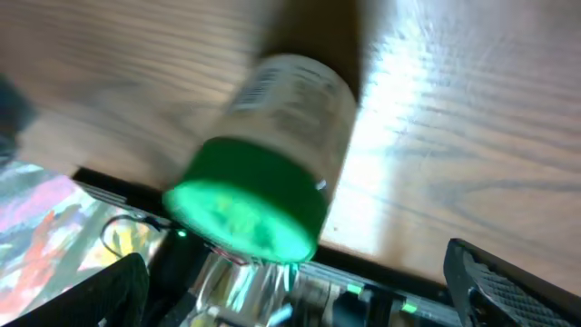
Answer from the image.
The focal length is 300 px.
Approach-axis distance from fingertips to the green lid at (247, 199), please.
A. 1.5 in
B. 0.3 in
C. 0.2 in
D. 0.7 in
D.
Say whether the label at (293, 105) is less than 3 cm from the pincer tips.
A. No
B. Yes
A.
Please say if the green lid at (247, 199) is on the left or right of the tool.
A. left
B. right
A.
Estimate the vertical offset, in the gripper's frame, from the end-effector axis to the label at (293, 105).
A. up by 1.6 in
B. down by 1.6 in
A.
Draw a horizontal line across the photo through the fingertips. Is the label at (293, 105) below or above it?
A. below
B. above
B.
